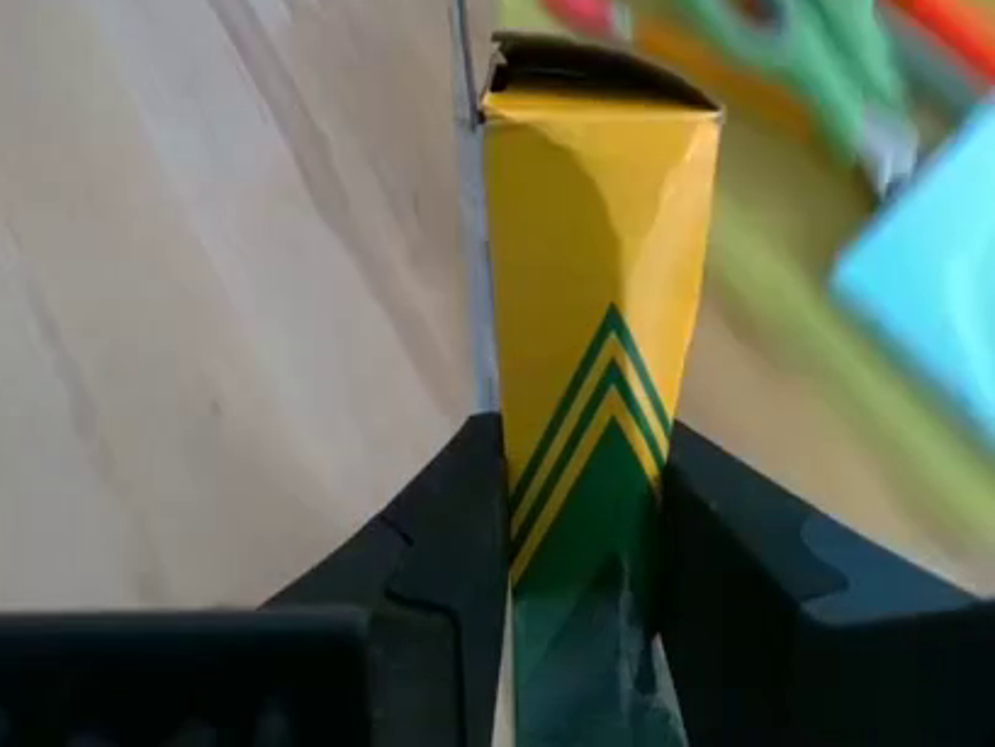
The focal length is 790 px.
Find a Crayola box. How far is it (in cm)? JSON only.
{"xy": [599, 125], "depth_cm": 7.2}
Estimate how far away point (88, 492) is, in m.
0.20
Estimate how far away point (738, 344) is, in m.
0.22
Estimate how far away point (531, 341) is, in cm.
7.8
